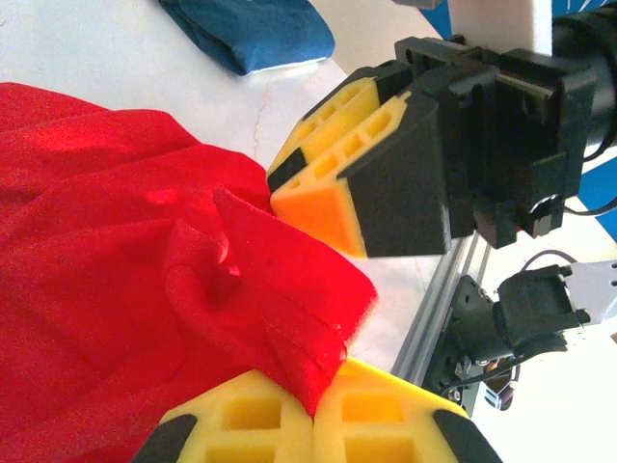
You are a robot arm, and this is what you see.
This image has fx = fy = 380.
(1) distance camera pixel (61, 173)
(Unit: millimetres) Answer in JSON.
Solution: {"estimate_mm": 234}
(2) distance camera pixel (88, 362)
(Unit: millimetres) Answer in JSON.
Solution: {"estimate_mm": 207}
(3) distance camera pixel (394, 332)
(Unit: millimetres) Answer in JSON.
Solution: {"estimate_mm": 424}
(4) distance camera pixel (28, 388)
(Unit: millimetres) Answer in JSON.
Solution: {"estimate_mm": 190}
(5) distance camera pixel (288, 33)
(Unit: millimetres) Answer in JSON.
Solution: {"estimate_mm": 496}
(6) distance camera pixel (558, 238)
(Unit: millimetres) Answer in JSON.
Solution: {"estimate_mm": 671}
